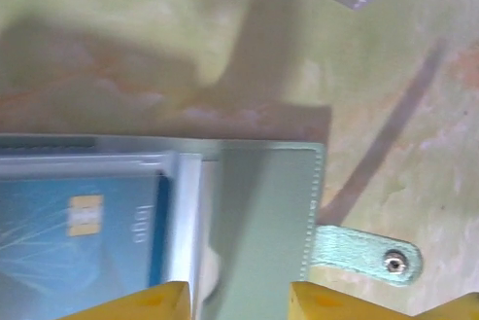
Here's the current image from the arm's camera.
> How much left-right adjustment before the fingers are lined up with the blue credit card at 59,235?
Around 46mm left.
